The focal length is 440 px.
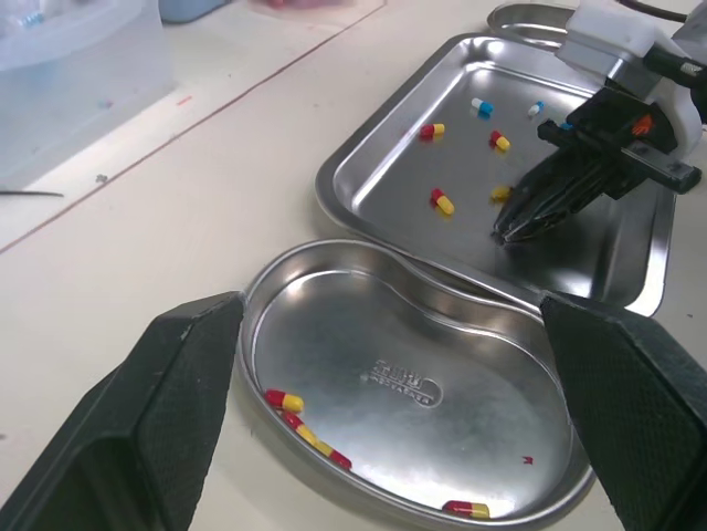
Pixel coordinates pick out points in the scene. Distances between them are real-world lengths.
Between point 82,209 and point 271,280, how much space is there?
145 mm

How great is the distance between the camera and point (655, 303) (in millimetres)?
220

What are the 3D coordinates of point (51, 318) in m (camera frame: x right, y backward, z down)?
(-0.161, -0.227, 0.027)

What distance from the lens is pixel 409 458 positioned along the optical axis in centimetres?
19.1

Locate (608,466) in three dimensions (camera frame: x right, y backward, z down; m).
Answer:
(0.044, -0.074, 0.034)

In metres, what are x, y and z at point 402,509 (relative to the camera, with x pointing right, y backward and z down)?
(0.018, -0.160, 0.090)

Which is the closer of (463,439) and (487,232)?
(463,439)

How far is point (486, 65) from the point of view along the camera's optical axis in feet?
1.38

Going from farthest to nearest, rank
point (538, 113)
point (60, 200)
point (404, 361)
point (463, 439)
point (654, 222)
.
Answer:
point (538, 113)
point (60, 200)
point (654, 222)
point (404, 361)
point (463, 439)

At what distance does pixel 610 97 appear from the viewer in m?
0.24

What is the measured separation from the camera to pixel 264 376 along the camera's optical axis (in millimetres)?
210

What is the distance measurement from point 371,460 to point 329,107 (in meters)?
0.28

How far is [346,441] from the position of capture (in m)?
0.19

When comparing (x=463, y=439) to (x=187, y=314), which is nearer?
(x=187, y=314)

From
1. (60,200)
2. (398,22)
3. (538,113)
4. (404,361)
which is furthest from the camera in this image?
(398,22)

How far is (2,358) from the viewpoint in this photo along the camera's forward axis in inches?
8.31

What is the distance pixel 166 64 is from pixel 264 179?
0.15 m

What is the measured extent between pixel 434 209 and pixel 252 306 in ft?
0.46

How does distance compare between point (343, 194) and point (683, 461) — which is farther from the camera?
point (343, 194)

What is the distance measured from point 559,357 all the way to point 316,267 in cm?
17.1

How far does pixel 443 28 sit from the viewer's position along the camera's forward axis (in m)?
0.47

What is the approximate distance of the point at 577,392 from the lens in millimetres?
85

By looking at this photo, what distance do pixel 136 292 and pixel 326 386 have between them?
119mm
